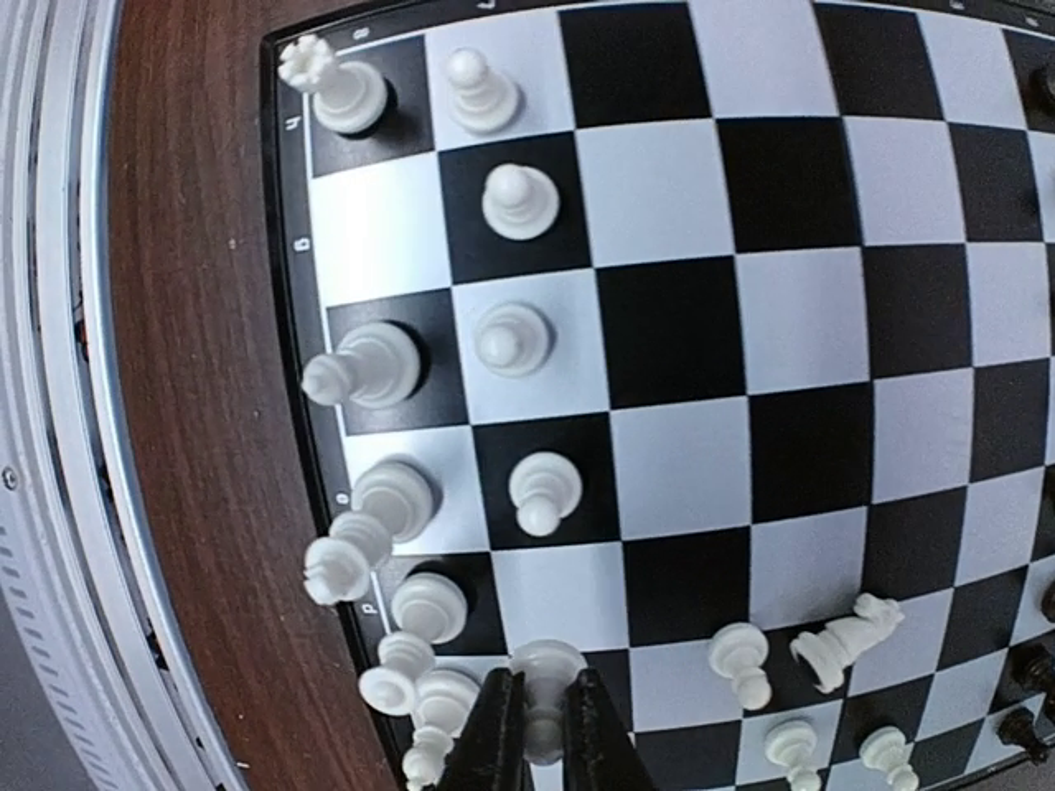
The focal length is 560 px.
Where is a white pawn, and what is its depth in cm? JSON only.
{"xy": [521, 198], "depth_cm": 10.8}
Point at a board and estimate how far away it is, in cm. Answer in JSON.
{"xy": [788, 276], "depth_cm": 11.5}
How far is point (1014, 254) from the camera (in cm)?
10.7
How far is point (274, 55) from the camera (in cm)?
11.7
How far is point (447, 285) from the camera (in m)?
0.122
